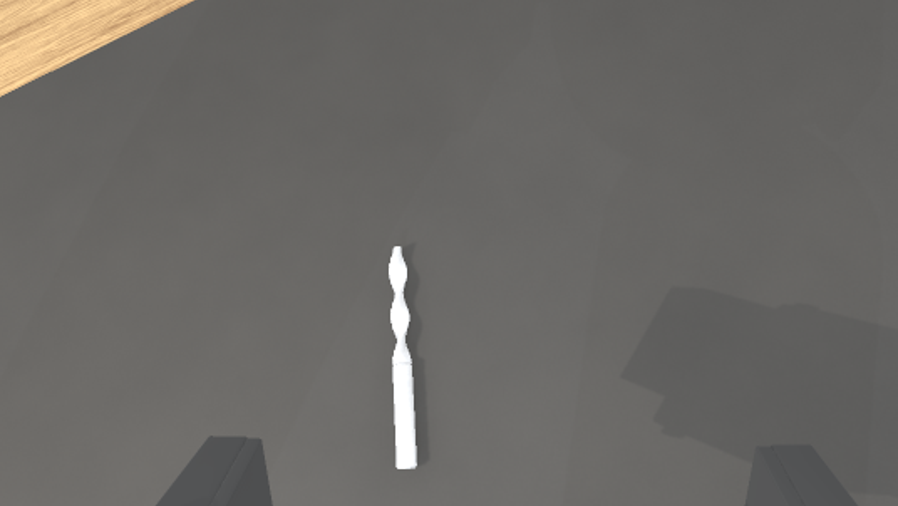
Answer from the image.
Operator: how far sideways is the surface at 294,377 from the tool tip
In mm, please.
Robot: left: 67
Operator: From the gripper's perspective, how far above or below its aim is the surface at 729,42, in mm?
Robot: up: 59
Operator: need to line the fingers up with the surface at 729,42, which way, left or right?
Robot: right
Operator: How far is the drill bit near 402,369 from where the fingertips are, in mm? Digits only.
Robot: 94
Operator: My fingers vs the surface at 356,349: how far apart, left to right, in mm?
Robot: left: 47
